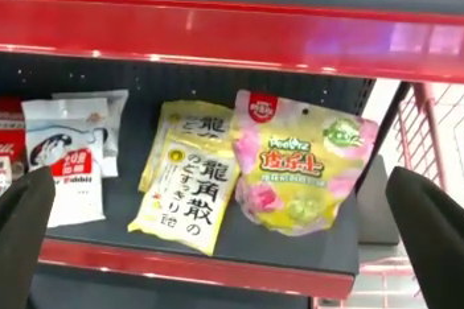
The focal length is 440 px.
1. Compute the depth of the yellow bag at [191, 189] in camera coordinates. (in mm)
680 mm.
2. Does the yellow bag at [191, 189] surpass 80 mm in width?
Yes.
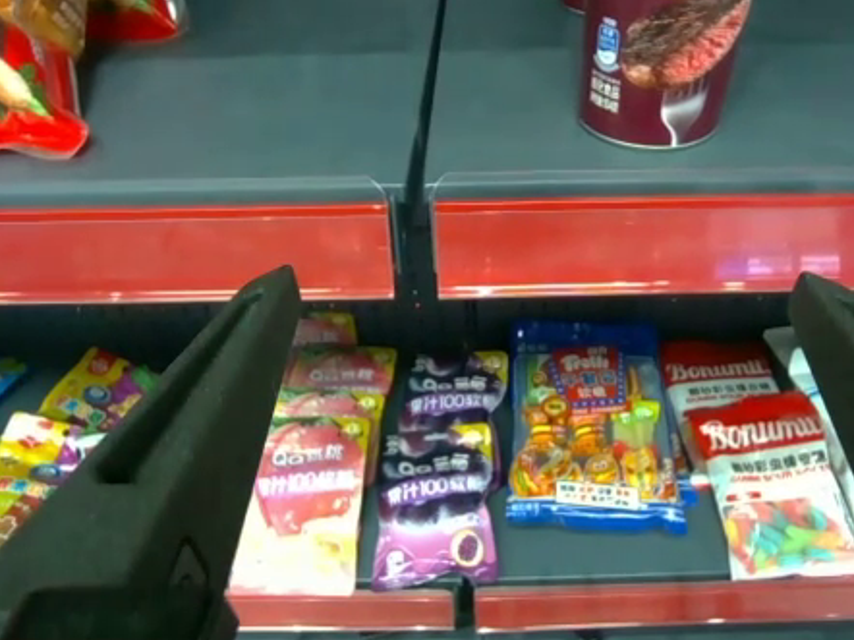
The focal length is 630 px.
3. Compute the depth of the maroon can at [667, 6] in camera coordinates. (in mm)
237 mm.
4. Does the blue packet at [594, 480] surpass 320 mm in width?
No.
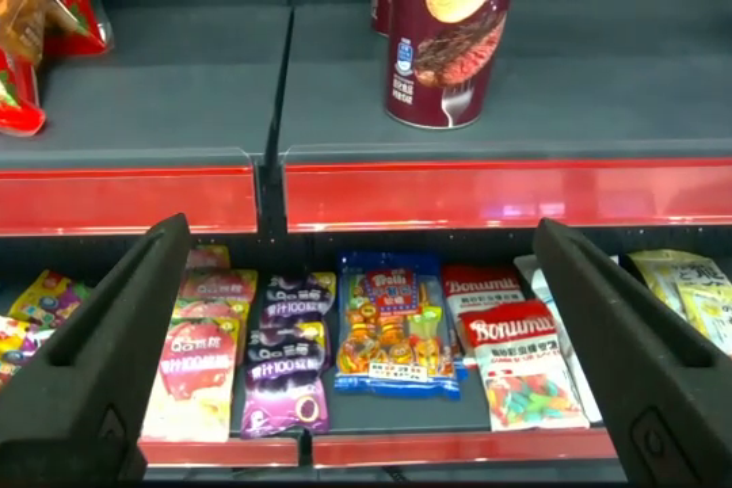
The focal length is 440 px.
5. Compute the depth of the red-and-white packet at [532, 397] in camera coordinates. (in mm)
580 mm.
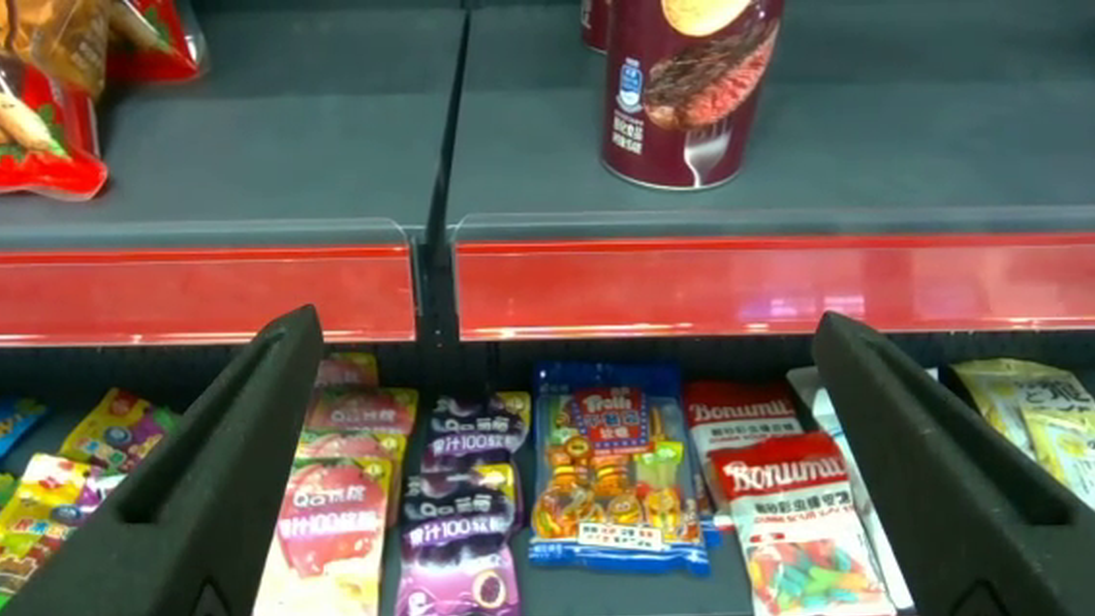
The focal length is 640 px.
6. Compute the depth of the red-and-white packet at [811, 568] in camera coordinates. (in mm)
577 mm.
